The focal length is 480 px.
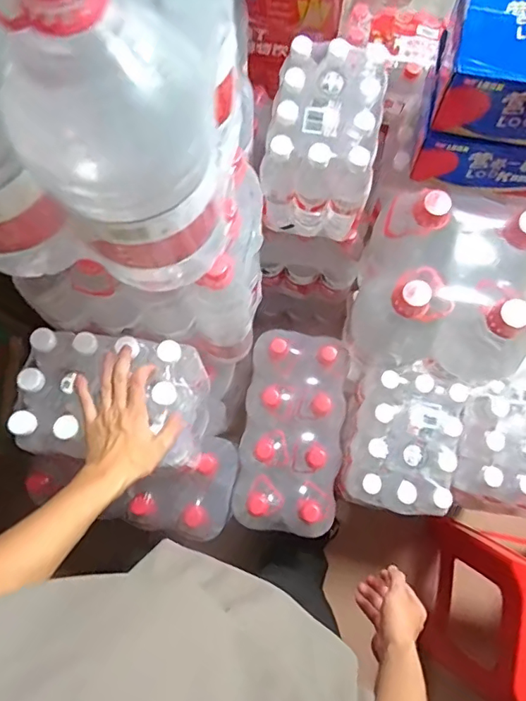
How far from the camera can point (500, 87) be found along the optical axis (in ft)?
2.276

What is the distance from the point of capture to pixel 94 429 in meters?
0.608

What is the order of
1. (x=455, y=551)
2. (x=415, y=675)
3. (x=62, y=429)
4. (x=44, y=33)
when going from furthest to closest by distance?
1. (x=455, y=551)
2. (x=62, y=429)
3. (x=415, y=675)
4. (x=44, y=33)

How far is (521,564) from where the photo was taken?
1068 millimetres

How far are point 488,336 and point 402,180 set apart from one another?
35.4cm

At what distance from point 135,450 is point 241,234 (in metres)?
0.314

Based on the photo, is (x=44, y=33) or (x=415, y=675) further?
(x=415, y=675)

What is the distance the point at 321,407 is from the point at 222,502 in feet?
0.819

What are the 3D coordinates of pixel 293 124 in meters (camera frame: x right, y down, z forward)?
(0.047, -0.347, 0.735)

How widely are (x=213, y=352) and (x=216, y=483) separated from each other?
0.252 m

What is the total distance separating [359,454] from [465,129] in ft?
1.874

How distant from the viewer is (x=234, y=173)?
631 mm

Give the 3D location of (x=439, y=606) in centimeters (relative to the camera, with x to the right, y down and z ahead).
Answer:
(46.2, 66.9, 125.2)

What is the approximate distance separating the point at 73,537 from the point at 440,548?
3.749 feet

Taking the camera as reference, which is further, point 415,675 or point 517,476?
point 517,476

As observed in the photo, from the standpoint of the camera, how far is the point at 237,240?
25.37 inches

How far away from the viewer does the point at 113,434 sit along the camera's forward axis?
59.3cm

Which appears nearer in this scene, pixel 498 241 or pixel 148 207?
pixel 148 207

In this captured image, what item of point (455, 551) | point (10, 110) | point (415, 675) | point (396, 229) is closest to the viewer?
point (10, 110)

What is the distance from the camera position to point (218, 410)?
0.994m

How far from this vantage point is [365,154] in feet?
2.390

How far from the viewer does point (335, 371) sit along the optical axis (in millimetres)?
926

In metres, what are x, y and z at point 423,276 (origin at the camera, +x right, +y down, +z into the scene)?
(0.272, -0.125, 0.811)
